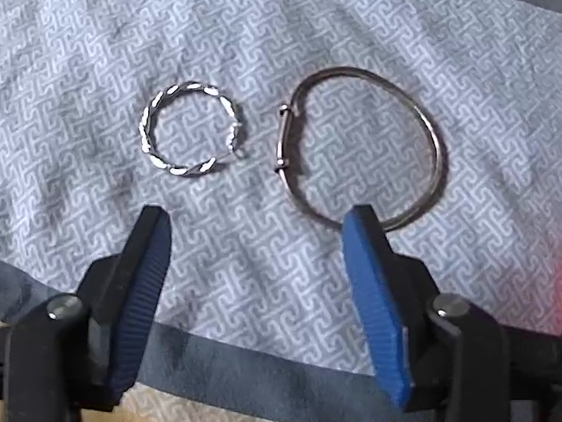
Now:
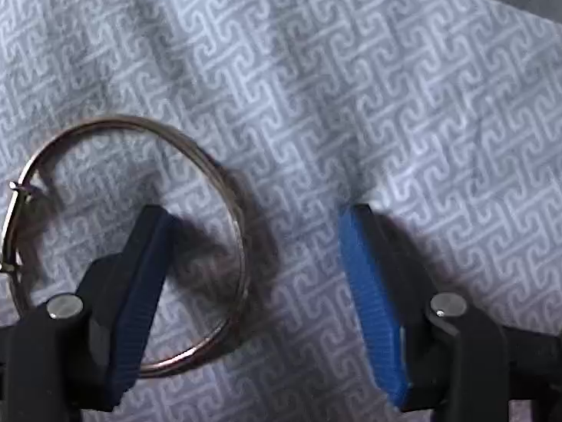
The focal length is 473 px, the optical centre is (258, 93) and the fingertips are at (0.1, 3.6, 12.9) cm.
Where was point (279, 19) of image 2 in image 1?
[421, 14]
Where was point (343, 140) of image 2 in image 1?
[468, 69]
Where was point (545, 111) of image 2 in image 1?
[560, 52]
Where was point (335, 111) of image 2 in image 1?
[459, 56]
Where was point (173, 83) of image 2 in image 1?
[370, 48]
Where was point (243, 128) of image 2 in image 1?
[412, 72]
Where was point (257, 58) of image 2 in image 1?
[414, 33]
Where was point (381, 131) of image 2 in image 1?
[485, 65]
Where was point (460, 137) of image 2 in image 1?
[524, 67]
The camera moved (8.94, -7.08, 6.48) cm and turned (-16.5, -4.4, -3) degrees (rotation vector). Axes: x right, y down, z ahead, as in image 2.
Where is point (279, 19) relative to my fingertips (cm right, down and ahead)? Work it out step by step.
Same point in image 1: (421, 14)
Lens distortion: too large to triangulate
Depth by eye ≈ 12.1 cm
Right of the camera = (x - centre x) × depth / focal length = (279 - 258) × 12.1 / 473 = 0.5 cm
Down from the camera = (y - centre y) × depth / focal length = (19 - 93) × 12.1 / 473 = -1.9 cm
Offset = (right, down, depth) - fingertips = (0.5, -1.9, 12.1) - (0.1, 3.6, 12.9) = (0.4, -5.5, -0.8) cm
Would closing now pinch that exact spot? no
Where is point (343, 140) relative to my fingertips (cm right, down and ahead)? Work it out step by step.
Same point in image 1: (468, 69)
Lens distortion: large, but it mostly cancels out here
Corrected for the turn = (468, 69) rotated by (16.5, 4.4, 3) degrees = (532, -64)
Disparity in y = -64 - 140 = -204 px
Pixels from centre = -64 - 93 = -157 px
Depth = (focal length × move down - pixels from centre × move ahead) / disparity = (473 × (-7.08) - (-157) × 6.48) / (-204) = (-3348.84 - (-1017.36)) / (-204) = -2331.48 / (-204) = 11.4 cm
Right of the camera = (x - centre x) × depth / focal length = (343 - 258) × 11.4 / 473 = 2.0 cm
Down from the camera = (y - centre y) × depth / focal length = (140 - 93) × 11.4 / 473 = 1.1 cm
Offset = (right, down, depth) - fingertips = (2.0, 1.1, 11.4) - (0.1, 3.6, 12.9) = (1.9, -2.5, -1.5) cm
Would closing now pinch that exact spot? no
